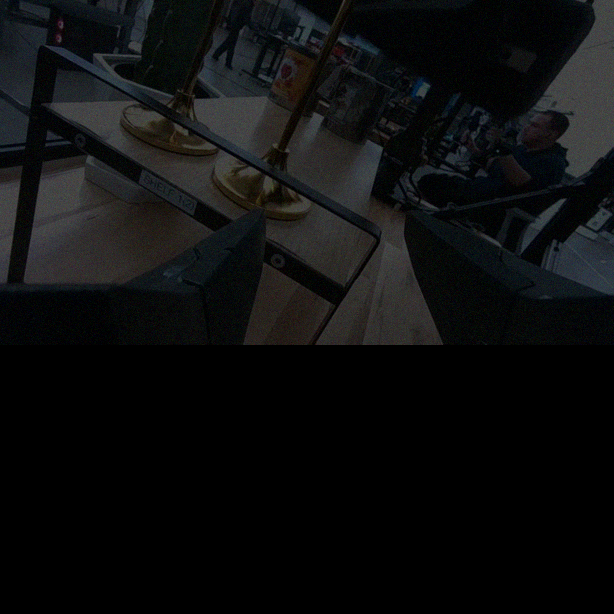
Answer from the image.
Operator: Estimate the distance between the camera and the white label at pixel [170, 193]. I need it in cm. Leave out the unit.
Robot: 16.6
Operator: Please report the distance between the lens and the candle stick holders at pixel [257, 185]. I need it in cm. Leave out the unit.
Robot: 18.4
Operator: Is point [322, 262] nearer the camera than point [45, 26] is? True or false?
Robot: true
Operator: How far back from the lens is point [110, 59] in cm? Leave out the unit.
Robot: 33.4
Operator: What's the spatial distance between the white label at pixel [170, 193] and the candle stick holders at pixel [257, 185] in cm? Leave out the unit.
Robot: 4.8
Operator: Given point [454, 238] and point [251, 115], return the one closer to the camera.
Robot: point [454, 238]
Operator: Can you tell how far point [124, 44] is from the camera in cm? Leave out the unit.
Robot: 267.6
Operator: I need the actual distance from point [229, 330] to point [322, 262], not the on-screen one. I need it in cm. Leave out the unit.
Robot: 9.0
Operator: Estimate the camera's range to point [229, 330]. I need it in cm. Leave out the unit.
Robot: 7.2
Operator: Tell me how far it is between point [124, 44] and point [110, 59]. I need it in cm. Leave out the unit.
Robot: 290.8
